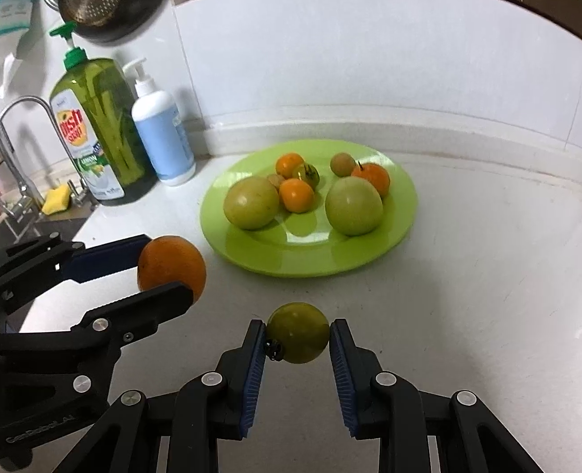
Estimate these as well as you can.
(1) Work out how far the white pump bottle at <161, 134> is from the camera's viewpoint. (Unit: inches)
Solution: It's about 11.9 in away.
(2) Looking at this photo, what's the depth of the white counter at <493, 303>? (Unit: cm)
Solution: I'd say 17.6 cm.
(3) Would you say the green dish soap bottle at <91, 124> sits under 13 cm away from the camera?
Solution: No.
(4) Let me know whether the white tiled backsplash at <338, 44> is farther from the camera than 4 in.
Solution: Yes.
